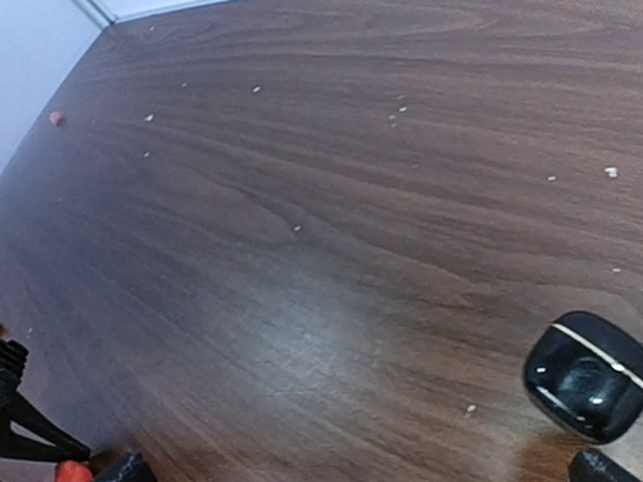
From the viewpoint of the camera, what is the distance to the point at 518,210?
0.756ft

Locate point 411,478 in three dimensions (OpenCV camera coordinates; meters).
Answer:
(0.039, 0.106, 0.196)

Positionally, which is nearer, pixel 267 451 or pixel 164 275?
pixel 267 451

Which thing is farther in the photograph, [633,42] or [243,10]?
[243,10]

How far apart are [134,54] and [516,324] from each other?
0.57m

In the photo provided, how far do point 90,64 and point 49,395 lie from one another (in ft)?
1.69

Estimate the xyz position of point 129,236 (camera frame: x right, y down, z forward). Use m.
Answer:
(-0.159, -0.004, 0.379)

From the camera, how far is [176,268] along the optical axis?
1.084ft

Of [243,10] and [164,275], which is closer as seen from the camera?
[164,275]

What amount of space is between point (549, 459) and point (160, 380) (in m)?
0.23

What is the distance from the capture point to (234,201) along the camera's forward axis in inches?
13.12

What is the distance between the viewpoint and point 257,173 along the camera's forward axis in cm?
33.6

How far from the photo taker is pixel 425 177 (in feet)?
0.88

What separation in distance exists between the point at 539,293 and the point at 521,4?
0.22 meters

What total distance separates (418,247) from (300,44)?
0.763ft

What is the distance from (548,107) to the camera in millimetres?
248

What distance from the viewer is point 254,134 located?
357mm

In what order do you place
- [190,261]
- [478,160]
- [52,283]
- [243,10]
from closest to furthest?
[478,160] → [190,261] → [52,283] → [243,10]

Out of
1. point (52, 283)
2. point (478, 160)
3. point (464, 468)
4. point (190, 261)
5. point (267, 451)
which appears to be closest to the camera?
point (464, 468)

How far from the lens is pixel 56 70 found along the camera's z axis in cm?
71.1

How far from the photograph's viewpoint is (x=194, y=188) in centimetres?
36.3

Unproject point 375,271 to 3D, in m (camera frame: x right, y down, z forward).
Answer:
(0.029, 0.016, 0.254)

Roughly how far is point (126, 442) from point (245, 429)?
3.92 inches
